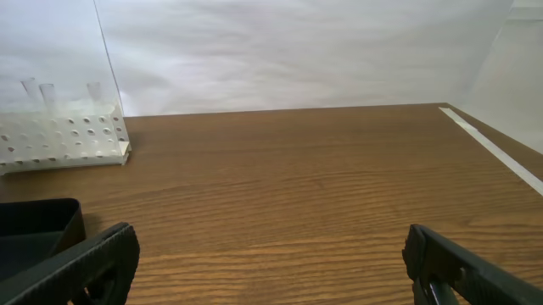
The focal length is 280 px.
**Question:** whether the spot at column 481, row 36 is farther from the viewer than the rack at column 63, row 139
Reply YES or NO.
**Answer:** YES.

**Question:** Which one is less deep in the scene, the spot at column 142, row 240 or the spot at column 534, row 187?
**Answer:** The spot at column 142, row 240.

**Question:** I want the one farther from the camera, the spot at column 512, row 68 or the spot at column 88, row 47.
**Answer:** The spot at column 512, row 68.

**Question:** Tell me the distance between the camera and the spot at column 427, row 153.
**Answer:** 49.5 cm.

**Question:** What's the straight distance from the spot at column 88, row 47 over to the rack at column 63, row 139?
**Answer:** 21.5 cm.

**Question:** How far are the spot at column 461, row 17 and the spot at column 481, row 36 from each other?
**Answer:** 7.6 cm.

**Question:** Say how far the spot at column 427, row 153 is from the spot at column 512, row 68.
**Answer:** 33.2 cm.

